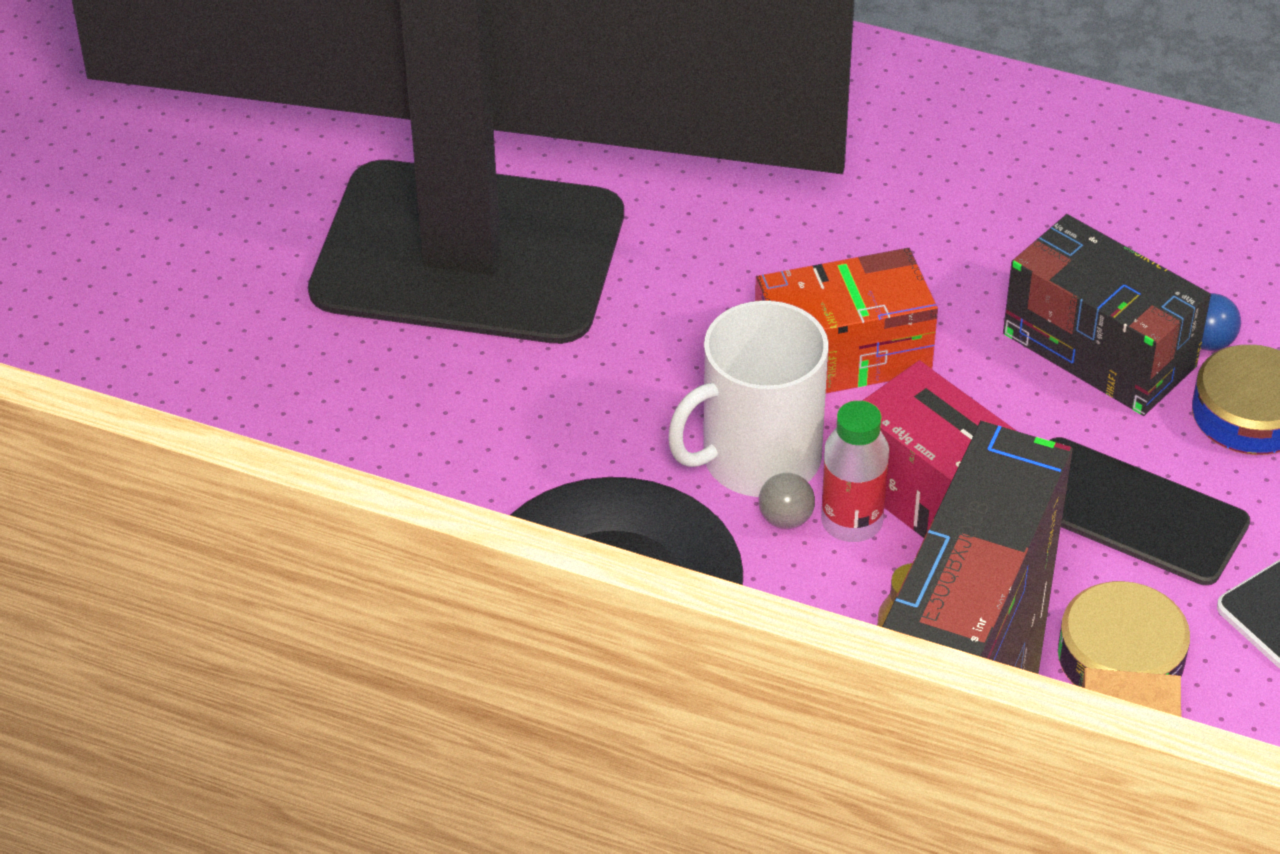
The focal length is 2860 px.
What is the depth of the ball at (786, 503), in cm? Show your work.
True size ≈ 3.9 cm
Edges: (786, 472), (786, 528)
Size in pixels = 528 - 472 = 56 px
Distance = focal length × true size / size in pixels = 2860 × 3.9 / 56 = 199.2 cm
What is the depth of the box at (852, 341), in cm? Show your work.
True size ≈ 9.4 cm
Edges: (838, 260), (861, 386)
Size in pixels = √((861 - 838)² + (386 - 260)²) = 128 px
Distance = focal length × true size / size in pixels = 2860 × 9.4 / 128 = 210.0 cm
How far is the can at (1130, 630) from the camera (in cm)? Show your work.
True size ≈ 8.7 cm
Edges: (1059, 638), (1188, 624)
Size in pixels = √((1188 - 1059)² + (638 - 624)²) = 130 px
Distance = focal length × true size / size in pixels = 2860 × 8.7 / 130 = 191.4 cm
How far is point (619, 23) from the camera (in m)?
1.997
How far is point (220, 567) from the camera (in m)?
1.351
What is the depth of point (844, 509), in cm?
197.1
